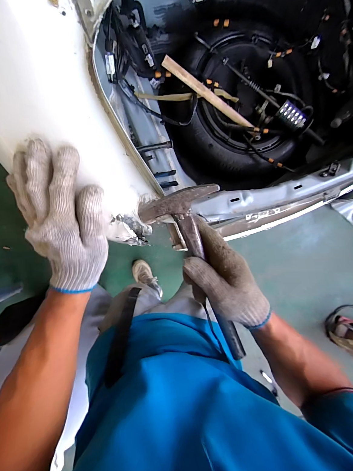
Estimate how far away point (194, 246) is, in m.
0.289
